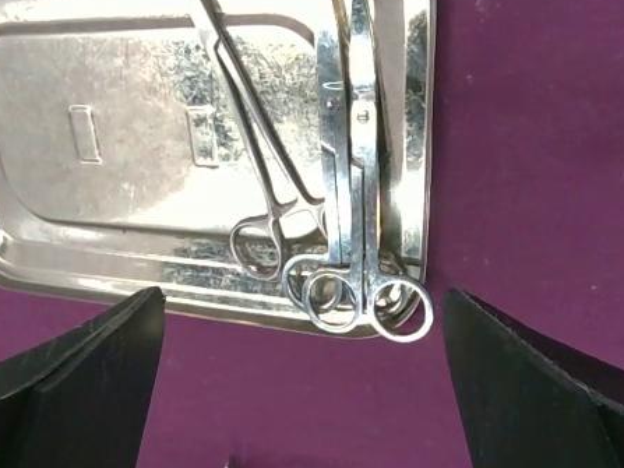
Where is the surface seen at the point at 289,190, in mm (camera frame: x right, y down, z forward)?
(-9, -17, 221)

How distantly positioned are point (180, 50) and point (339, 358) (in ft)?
0.484

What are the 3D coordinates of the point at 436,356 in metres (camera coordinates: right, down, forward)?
(0.053, 0.052, 0.234)

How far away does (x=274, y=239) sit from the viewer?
231mm

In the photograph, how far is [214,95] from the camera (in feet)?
0.703

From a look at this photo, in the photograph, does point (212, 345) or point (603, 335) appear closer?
point (603, 335)

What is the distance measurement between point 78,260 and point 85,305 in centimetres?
2.8

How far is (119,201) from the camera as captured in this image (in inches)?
9.88

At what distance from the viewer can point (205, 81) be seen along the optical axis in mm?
213

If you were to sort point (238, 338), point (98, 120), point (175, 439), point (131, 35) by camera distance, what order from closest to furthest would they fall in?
point (131, 35) → point (98, 120) → point (238, 338) → point (175, 439)

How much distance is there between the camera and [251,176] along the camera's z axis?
0.224m

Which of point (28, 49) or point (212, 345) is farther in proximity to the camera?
point (212, 345)

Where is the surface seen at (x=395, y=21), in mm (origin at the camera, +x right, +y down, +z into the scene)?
(28, -70, 181)

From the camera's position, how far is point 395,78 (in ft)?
0.619

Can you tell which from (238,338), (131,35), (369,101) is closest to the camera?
(369,101)

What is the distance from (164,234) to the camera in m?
0.251

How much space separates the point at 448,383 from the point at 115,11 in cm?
20.5

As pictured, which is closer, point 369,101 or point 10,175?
point 369,101

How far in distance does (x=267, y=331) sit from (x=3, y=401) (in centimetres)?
18.9

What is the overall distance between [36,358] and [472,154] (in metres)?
0.153

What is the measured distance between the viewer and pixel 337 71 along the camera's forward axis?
19.1 cm

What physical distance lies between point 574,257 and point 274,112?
0.403 ft

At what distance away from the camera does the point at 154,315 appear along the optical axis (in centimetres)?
13.7
